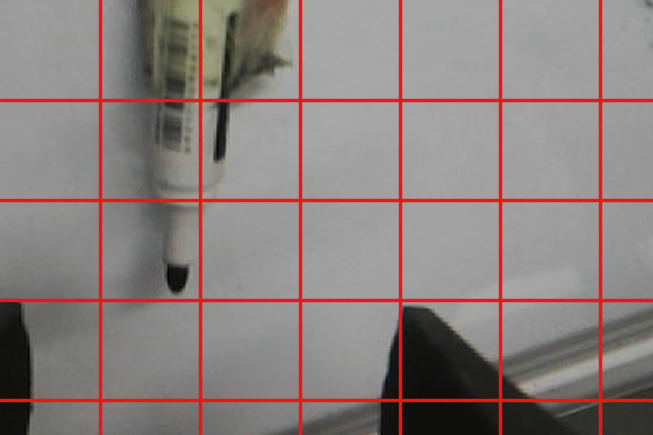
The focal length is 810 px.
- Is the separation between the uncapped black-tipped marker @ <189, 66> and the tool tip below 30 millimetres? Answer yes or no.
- No.
